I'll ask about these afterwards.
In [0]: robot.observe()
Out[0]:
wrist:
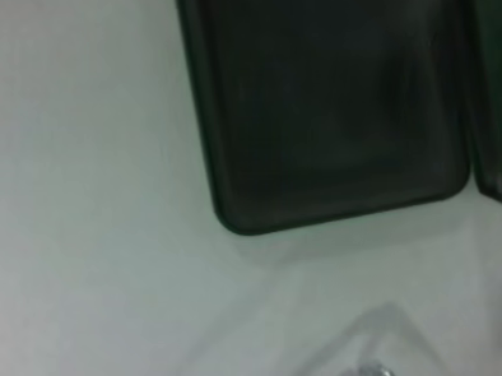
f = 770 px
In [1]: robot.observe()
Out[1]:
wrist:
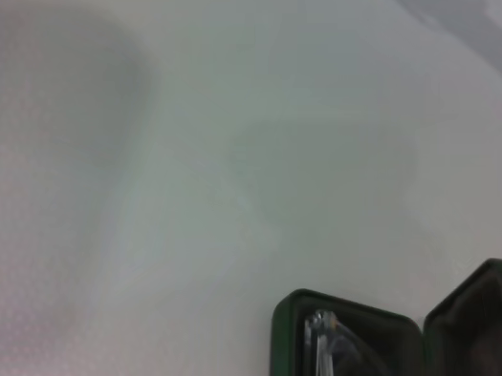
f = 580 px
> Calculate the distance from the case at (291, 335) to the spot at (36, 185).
about 11.5 cm
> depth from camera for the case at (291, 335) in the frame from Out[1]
about 22.3 cm
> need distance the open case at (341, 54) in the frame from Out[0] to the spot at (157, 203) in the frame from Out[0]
about 6.1 cm
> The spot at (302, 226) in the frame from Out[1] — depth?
about 27.0 cm
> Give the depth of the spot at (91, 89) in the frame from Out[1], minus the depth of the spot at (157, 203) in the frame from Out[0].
5.8 cm
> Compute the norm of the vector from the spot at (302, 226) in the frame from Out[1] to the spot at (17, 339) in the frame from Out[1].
about 13.0 cm
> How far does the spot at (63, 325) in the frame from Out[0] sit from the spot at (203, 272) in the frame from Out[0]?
about 3.8 cm
